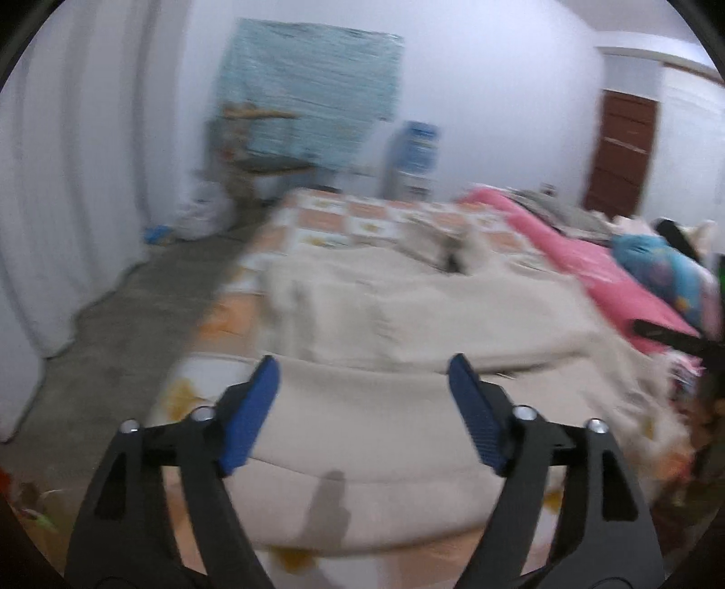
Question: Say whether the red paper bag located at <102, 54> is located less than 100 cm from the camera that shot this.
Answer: There isn't a red paper bag in this view.

Question: Does the bed located at <326, 226> lie farther from the camera than point <212, 353>?
Answer: Yes

Question: Please report the distance between the lens and the blue cloth located at <308, 91>. No need to be exact.
Answer: 157 cm.

